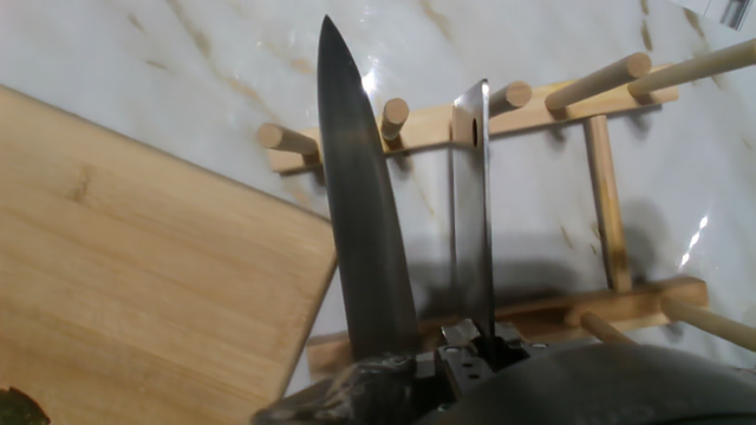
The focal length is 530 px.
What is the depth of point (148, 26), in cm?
28.4
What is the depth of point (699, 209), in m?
0.296
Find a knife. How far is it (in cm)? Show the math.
Location: (373, 261)
Opposite edges: (327, 191), (389, 181)
Apparent span = sqrt((389 - 327)^2 + (191 - 181)^2) = 63 px
Physical span: about 3.1 cm
Depth = focal length * physical span / apparent span = 530 * 3.1 / 63 = 26.1 cm
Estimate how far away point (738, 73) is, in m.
0.292
